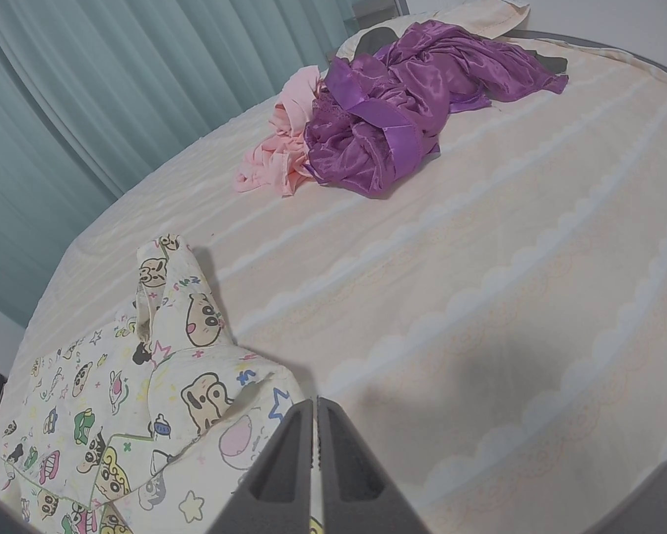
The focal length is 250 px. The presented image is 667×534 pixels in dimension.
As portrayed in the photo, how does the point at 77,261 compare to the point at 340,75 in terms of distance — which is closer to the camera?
the point at 340,75

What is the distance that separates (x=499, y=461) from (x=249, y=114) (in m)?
1.065

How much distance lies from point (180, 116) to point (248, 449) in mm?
1470

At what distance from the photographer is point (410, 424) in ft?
0.396

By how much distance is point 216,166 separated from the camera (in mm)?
514

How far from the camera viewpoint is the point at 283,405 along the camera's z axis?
14.3 centimetres

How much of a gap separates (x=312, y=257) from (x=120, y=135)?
1.449 metres

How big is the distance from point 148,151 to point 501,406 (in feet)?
5.212

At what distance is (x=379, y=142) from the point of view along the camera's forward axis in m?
0.230

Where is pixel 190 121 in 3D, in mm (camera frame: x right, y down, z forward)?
(-727, -761, 1093)

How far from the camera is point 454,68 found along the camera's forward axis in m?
0.293

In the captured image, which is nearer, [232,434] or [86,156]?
[232,434]

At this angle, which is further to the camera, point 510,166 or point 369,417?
point 510,166

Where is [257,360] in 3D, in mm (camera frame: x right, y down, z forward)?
(-46, 57, 146)

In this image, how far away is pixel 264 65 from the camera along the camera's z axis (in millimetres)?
1089

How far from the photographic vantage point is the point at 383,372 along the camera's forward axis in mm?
144

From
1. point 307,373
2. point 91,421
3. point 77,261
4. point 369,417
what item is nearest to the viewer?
point 369,417

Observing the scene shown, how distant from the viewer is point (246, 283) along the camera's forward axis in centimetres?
23.1

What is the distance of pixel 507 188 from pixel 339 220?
6.23 inches

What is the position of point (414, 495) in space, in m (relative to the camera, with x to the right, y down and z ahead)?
(0.042, 0.111, 0.097)

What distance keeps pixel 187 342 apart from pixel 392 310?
155 millimetres

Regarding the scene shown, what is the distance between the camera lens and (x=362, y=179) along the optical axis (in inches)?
9.94

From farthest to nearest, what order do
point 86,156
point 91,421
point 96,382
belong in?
point 86,156 → point 96,382 → point 91,421
